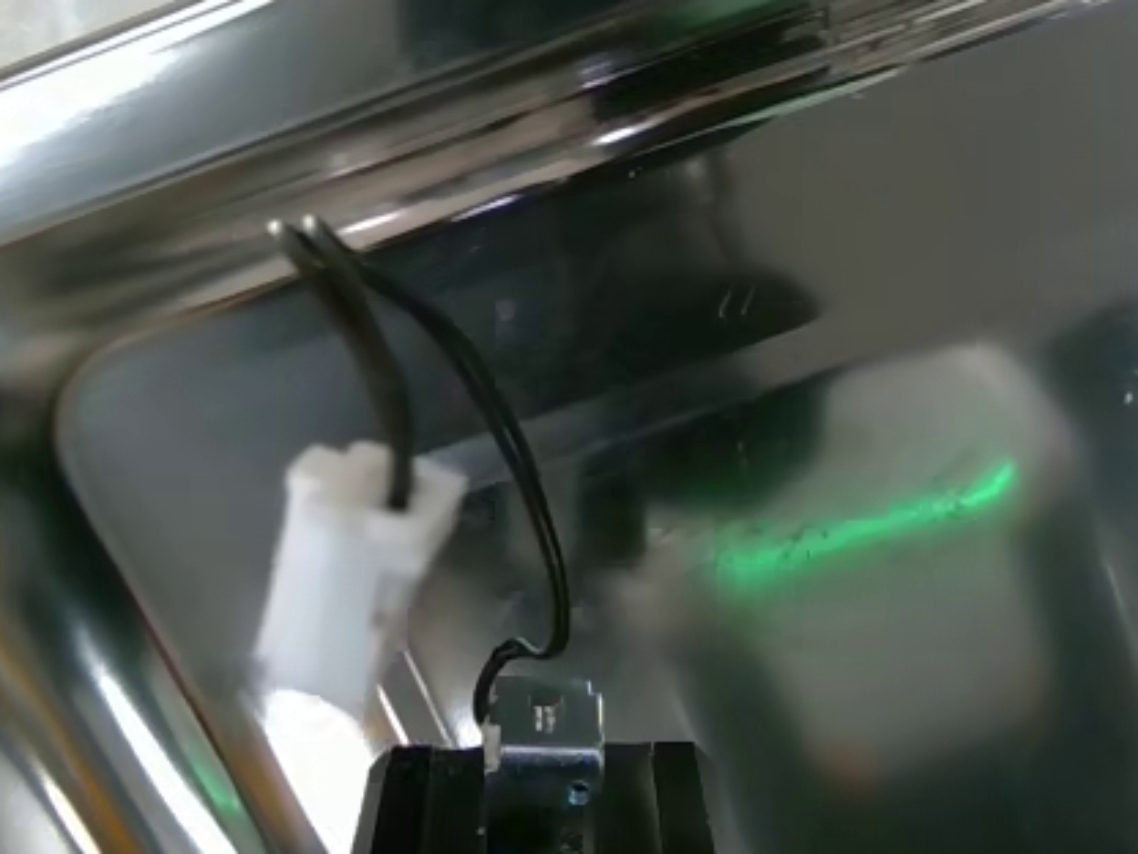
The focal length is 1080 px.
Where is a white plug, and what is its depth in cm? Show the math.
Position in the image: (343, 584)
Edge pixels: (277, 554), (413, 594)
Apparent size = √((413 - 277)² + (594 - 554)²) = 142 px
True size ≈ 1.7 cm
Depth = focal length × true size / apparent size = 1080 × 1.7 / 142 = 12.9 cm
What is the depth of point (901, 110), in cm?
11.0
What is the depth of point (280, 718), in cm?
13.1
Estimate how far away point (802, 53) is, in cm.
10.7
